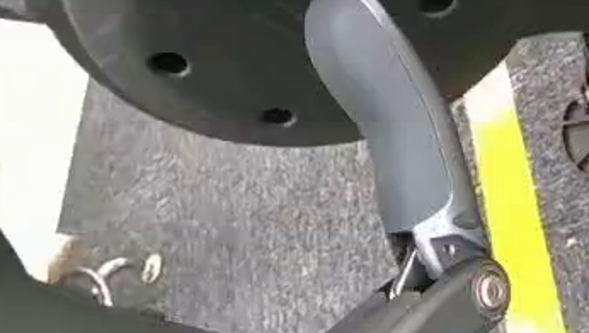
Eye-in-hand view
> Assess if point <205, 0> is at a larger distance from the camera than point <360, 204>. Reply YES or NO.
NO
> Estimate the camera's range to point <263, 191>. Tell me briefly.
The estimated depth of point <263, 191> from the camera is 1110mm.
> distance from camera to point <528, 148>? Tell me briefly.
The distance from the camera to point <528, 148> is 777mm.
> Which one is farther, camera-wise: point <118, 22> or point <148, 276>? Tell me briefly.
Measured from the camera, the farther of point <118, 22> and point <148, 276> is point <148, 276>.
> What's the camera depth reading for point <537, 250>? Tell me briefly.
The camera sees point <537, 250> at a depth of 717mm.
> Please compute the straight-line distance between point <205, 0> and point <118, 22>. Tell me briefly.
Point <205, 0> and point <118, 22> are 20mm apart.
